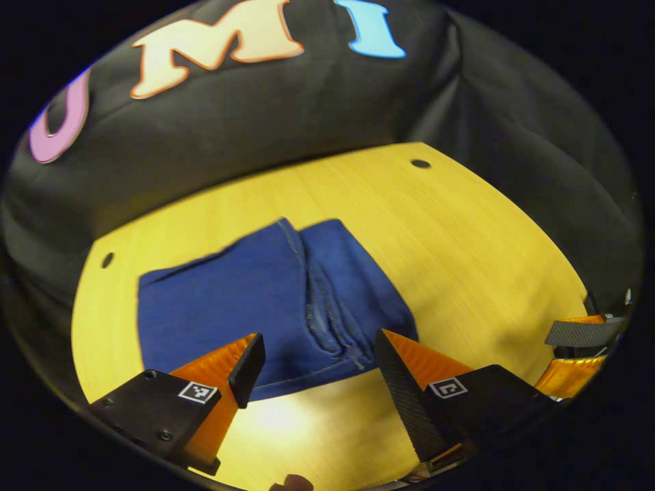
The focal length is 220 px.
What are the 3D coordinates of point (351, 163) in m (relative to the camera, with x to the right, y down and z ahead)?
(0.059, -0.220, 0.480)

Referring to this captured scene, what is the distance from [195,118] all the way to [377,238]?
1.406 ft

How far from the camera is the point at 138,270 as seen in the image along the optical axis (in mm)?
300

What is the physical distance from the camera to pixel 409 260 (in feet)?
0.999

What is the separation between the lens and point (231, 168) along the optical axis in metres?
0.422

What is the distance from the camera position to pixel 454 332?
8.92 inches

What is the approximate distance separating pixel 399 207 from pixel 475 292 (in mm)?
213

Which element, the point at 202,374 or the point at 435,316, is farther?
the point at 435,316

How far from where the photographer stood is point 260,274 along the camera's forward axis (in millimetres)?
283

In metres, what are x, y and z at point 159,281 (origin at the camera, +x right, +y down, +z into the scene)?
(-0.272, 0.067, 0.275)

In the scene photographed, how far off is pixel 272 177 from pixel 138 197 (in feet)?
1.090

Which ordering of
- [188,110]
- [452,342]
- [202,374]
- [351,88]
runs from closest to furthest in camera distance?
1. [202,374]
2. [452,342]
3. [188,110]
4. [351,88]

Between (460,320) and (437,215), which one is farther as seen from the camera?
(437,215)

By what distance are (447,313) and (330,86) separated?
516 millimetres

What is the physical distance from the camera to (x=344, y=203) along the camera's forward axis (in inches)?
15.23

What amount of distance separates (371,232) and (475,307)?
208 millimetres

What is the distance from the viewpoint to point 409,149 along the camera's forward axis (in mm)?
532

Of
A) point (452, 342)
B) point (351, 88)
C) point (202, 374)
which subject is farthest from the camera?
point (351, 88)

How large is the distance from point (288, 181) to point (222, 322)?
33.6 centimetres

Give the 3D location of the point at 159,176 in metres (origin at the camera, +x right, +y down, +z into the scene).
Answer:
(-0.364, -0.174, 0.353)

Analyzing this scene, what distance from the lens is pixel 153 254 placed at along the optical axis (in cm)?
32.5

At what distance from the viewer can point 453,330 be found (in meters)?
0.229

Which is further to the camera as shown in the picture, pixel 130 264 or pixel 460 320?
pixel 130 264
